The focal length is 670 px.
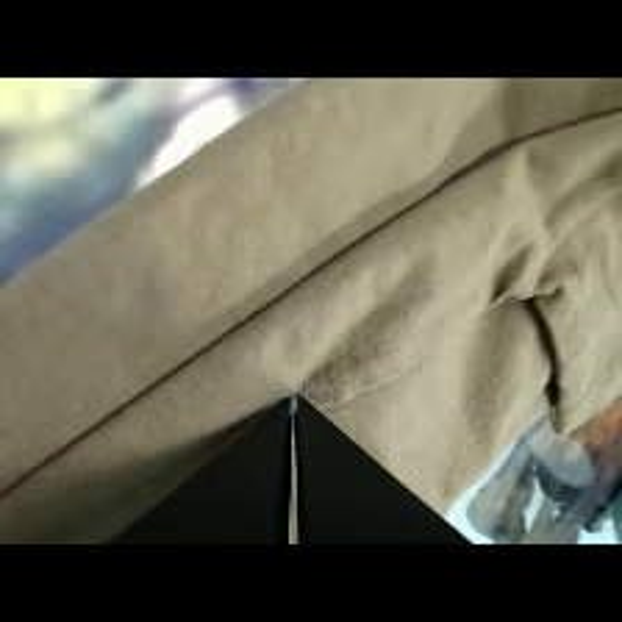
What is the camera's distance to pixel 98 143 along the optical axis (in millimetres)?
115

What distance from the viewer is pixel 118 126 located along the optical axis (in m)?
0.116

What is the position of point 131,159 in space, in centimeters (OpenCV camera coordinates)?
(-2.8, -2.9, 12.0)

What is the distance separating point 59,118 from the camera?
110 mm

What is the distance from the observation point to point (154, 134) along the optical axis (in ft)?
0.395

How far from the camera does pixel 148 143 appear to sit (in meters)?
0.120

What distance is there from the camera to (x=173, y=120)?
0.121 meters

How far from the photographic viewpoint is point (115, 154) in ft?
0.386

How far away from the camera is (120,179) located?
0.392 feet

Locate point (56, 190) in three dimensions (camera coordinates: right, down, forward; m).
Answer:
(-0.040, -0.023, 0.114)

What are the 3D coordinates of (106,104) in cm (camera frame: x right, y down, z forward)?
(-3.1, -3.7, 11.4)

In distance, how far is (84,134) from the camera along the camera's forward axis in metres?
0.114

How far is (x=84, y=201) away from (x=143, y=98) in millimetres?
21
